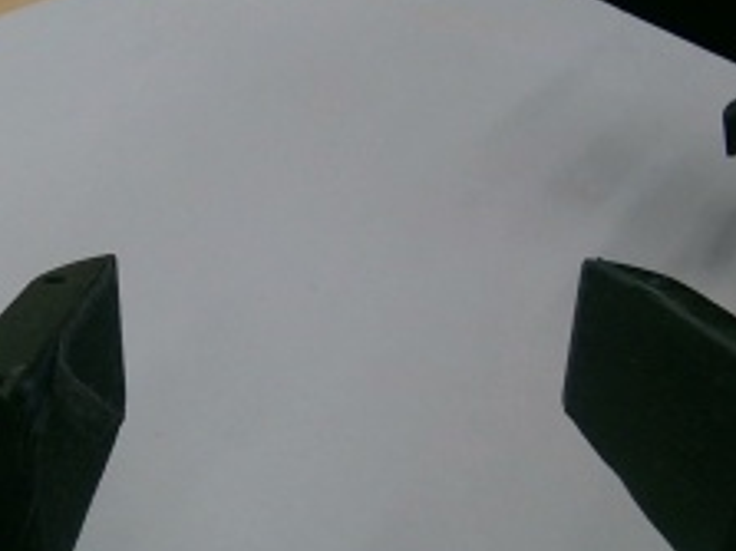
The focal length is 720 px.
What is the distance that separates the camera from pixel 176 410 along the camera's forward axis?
0.848 ft

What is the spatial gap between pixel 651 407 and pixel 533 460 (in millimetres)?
206

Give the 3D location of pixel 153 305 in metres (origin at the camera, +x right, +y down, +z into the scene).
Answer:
(-0.089, 0.012, 0.286)

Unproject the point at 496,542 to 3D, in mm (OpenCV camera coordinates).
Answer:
(45, 95, 260)

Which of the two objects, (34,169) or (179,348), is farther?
(34,169)

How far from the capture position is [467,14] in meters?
0.516

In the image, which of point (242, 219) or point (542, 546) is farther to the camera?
point (242, 219)

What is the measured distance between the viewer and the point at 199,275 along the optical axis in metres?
0.304

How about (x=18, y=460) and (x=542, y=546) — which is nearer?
(x=18, y=460)

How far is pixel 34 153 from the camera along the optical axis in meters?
0.324

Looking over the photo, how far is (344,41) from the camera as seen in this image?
456 mm

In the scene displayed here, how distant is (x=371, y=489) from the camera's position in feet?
0.852

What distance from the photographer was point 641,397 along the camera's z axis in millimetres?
94

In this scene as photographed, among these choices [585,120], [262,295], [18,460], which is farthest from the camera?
[585,120]

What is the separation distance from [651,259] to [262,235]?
203 millimetres

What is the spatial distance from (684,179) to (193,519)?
13.72 inches

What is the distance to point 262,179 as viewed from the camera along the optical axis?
0.354 m

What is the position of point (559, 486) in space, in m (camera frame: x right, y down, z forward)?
(0.072, 0.081, 0.283)

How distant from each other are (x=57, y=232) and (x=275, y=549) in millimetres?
164

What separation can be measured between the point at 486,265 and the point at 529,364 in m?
0.057

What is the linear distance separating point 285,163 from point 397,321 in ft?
0.355

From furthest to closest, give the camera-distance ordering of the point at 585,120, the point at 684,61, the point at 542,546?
1. the point at 684,61
2. the point at 585,120
3. the point at 542,546

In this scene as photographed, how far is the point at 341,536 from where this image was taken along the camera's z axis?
0.245 metres
